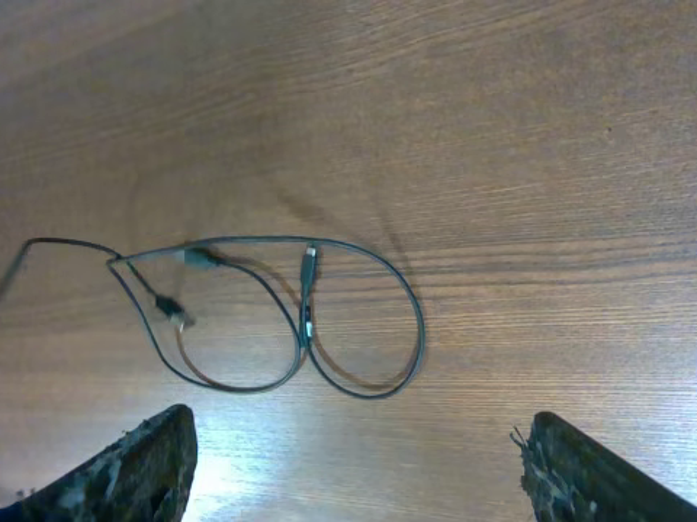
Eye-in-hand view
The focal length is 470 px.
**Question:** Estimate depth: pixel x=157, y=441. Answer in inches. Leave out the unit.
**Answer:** 3.1

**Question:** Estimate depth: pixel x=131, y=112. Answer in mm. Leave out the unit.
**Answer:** 458

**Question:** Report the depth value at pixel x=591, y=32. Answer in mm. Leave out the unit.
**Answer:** 293

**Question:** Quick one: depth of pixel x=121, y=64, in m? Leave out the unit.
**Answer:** 0.459

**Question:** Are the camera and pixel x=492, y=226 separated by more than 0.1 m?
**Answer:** yes

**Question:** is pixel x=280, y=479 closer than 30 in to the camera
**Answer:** yes

